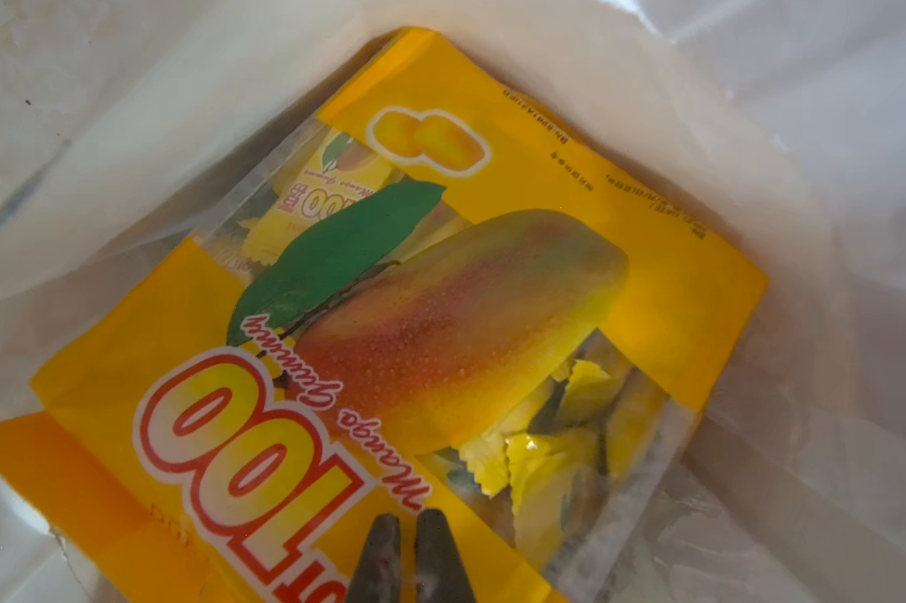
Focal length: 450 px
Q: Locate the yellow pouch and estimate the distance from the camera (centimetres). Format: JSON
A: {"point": [449, 323], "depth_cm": 11.0}
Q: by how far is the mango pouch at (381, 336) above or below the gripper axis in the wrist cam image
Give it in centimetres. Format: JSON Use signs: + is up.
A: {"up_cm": 3.0}
